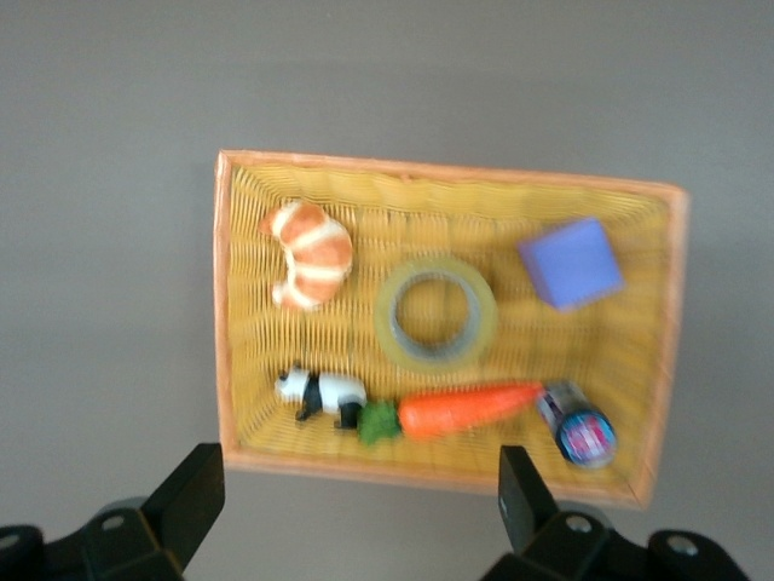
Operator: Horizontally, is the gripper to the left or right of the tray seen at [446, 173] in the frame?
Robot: Left
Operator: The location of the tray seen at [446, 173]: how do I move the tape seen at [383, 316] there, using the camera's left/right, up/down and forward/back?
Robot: Right 5.3 cm / up 12.1 cm / back 3.7 cm
